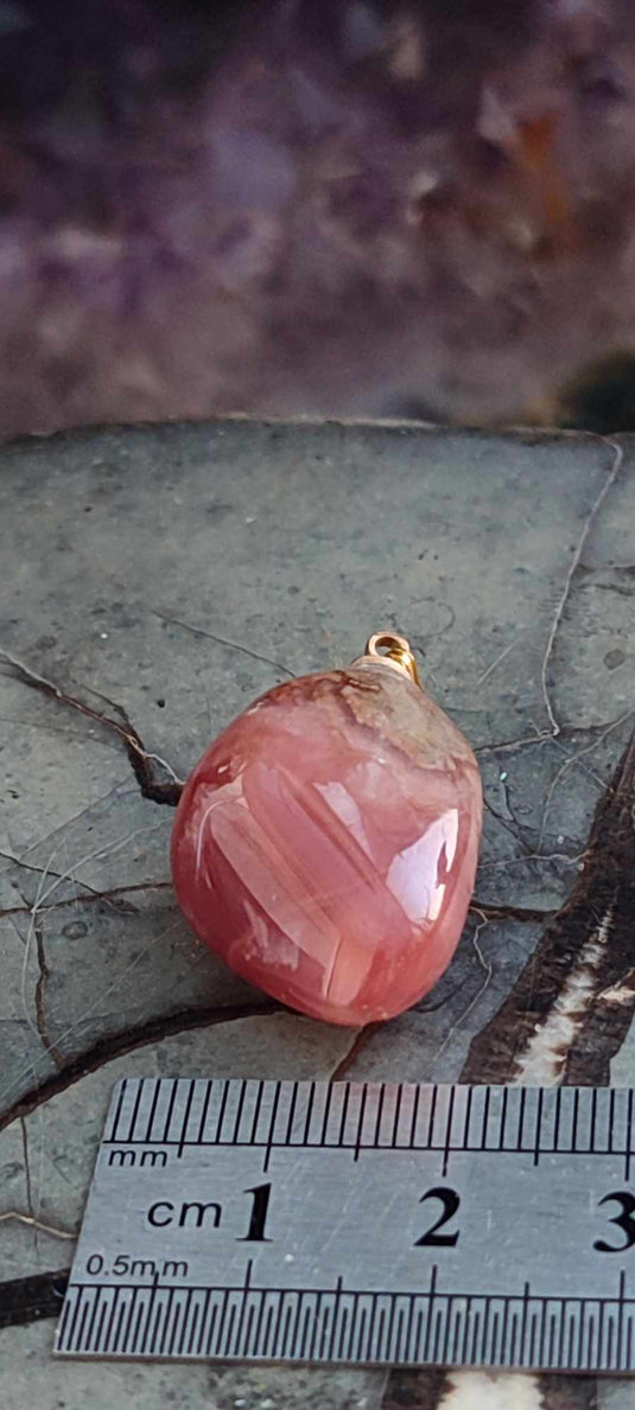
| the rhodochrosite pendant at column 334, row 840 range from camera | 14 cm |
| estimated 3D distance, the point at column 410, row 913 to the point at column 266, row 48 | 8 cm |
| the point at column 444, row 853 depth from viewpoint | 14 cm |
